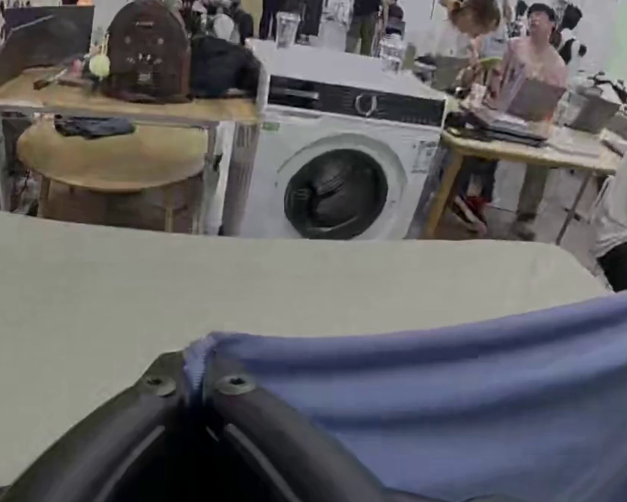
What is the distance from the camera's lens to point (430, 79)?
1.47m

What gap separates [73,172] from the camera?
1.23m

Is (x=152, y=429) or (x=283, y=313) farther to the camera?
(x=283, y=313)

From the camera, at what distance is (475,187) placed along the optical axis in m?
2.34

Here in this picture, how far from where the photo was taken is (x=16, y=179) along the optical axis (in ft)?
4.28

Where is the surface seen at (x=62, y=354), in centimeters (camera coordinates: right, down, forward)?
(-35.1, 16.7, 54.6)

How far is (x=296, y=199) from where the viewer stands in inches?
54.25

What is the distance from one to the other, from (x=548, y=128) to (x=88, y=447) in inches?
86.33

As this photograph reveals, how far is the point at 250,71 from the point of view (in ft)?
3.83

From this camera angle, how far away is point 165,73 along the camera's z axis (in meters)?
1.00

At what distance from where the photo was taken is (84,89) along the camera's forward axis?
1.02 metres

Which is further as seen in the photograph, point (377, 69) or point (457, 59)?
point (457, 59)

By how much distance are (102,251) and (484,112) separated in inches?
54.92

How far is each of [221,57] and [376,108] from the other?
47.9 centimetres

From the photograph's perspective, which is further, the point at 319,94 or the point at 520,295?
the point at 319,94

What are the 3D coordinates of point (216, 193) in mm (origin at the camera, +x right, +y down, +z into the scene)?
(-336, -200, 1465)

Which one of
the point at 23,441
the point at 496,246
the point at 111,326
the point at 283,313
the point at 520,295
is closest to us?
the point at 23,441

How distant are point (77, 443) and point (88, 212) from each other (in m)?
1.68

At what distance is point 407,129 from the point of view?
1.29 m

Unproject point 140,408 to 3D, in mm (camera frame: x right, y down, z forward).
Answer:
(-34, 35, 83)

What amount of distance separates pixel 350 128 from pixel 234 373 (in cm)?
120.3

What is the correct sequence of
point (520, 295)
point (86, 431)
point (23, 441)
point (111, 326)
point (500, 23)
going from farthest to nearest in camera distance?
point (500, 23), point (520, 295), point (111, 326), point (23, 441), point (86, 431)

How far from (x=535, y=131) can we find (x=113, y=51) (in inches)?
57.78
